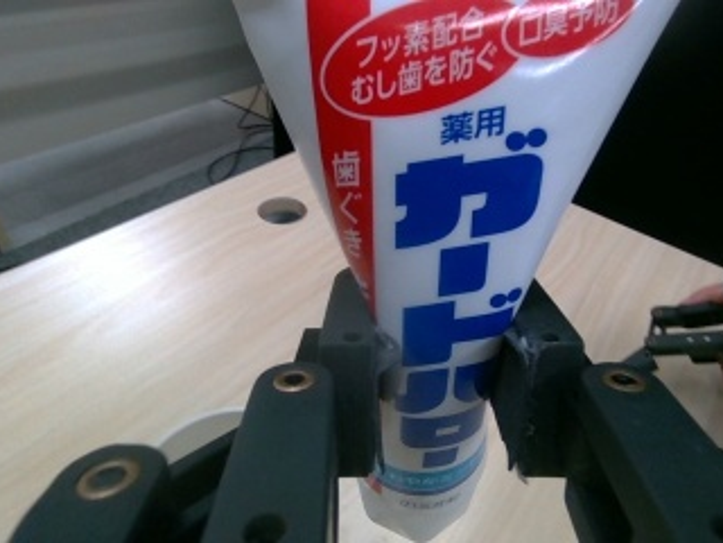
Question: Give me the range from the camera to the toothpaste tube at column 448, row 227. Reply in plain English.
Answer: Around 7.0 centimetres.

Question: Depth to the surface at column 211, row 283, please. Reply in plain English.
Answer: Its depth is about 41.3 centimetres.

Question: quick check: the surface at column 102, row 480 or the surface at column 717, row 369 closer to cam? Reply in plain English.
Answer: The surface at column 102, row 480, I think.

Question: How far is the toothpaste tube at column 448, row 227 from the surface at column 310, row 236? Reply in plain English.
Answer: Estimated: 40.8 centimetres.

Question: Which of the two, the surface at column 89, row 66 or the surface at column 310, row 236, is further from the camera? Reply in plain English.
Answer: My answer is the surface at column 89, row 66.

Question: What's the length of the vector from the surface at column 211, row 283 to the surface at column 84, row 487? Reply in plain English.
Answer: My estimate is 37.0 centimetres.

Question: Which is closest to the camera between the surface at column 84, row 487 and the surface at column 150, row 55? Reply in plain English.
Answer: Pretty sure it's the surface at column 84, row 487.

